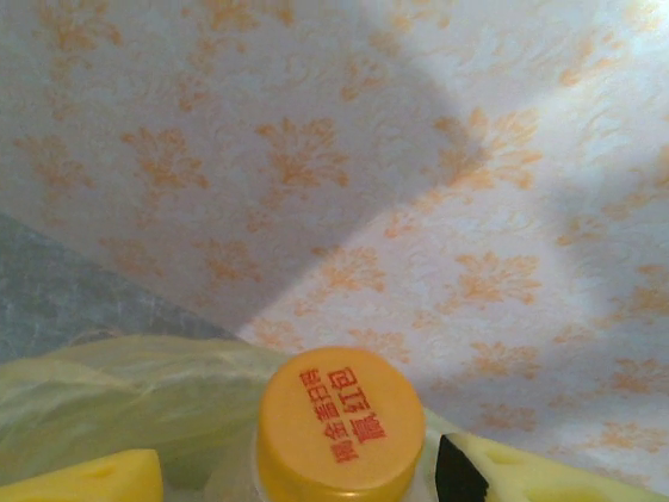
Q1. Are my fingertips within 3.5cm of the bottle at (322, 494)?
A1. Yep

